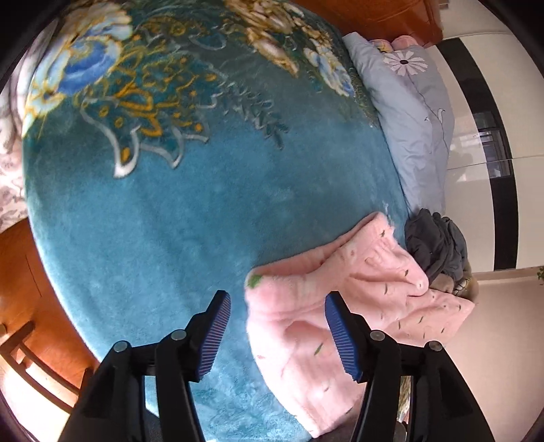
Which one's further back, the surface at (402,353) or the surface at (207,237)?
The surface at (207,237).
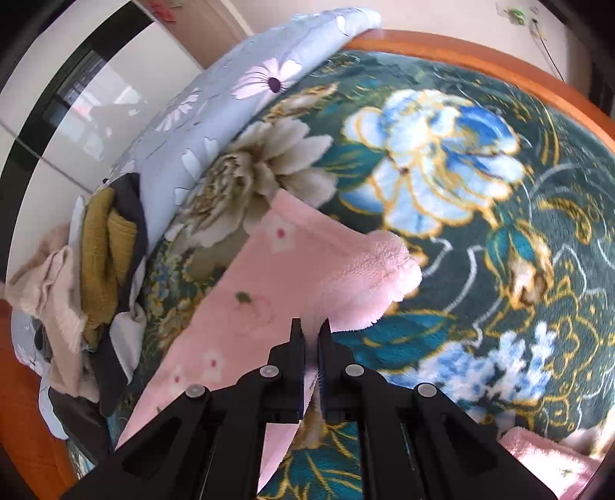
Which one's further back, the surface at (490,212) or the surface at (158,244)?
The surface at (158,244).
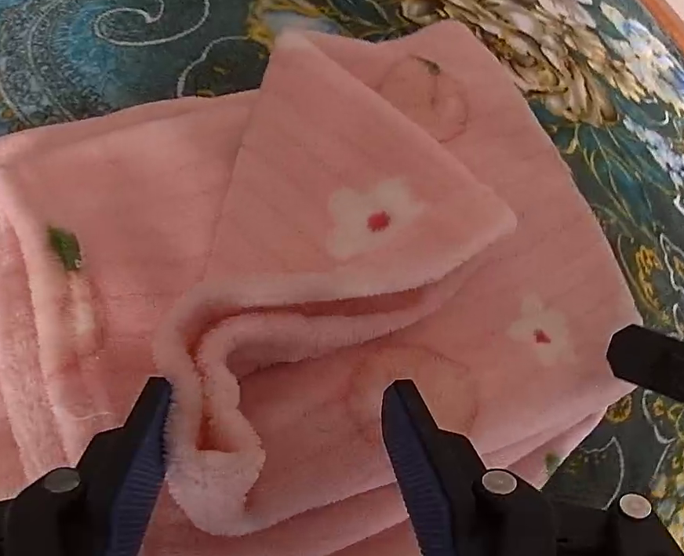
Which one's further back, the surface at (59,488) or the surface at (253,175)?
The surface at (253,175).
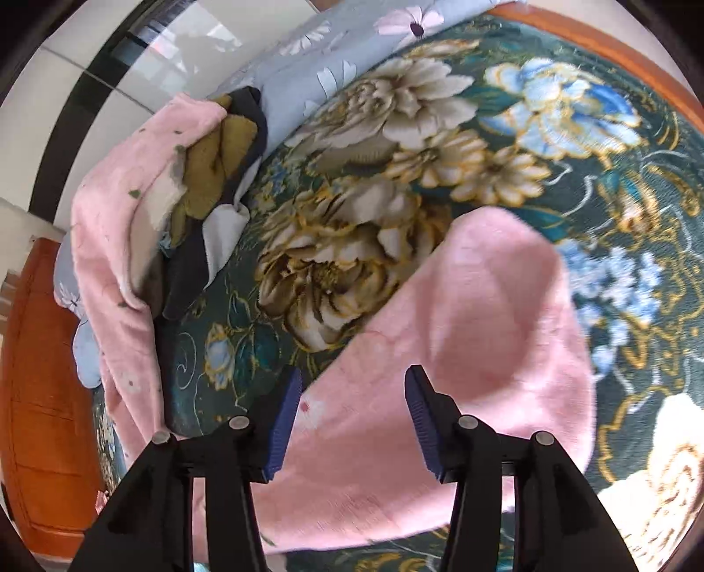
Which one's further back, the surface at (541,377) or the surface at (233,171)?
The surface at (233,171).
